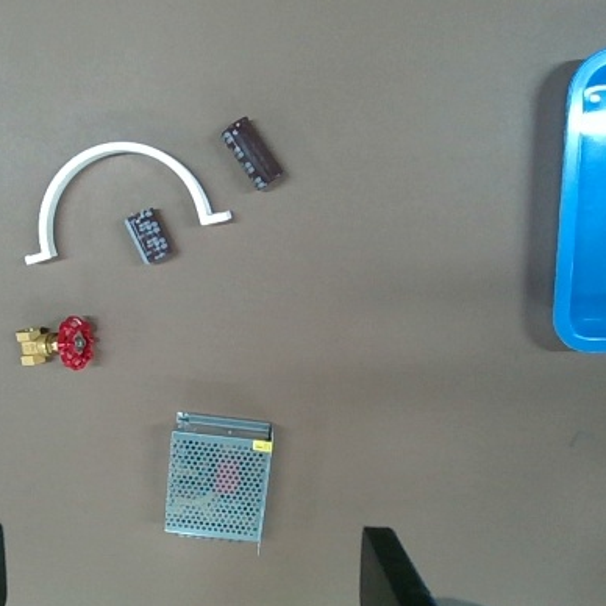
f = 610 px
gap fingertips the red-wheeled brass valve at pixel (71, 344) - 43 cm.
